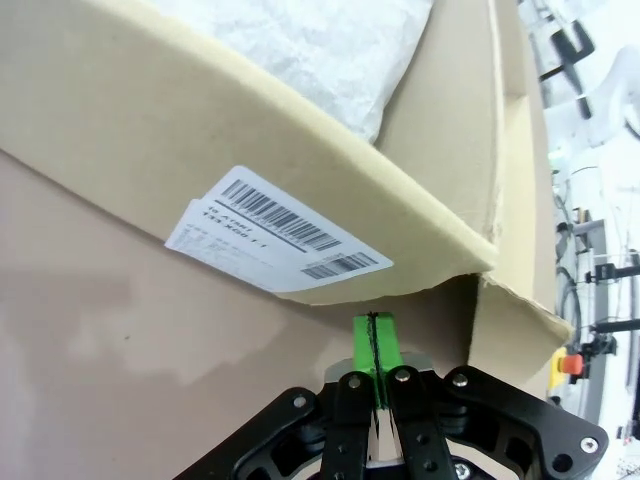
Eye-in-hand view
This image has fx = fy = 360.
Input: Checking: how far is point (x=343, y=181) from my camera right now (millimeters)? Return JSON.
Output: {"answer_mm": 70}
Input: Order point (x=273, y=460) and point (x=304, y=17) by distance to the camera: which is closest? Return JSON.
Output: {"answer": "point (x=273, y=460)"}
Input: closer to camera: point (x=178, y=150) or point (x=20, y=216)? Return JSON.
Output: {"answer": "point (x=178, y=150)"}
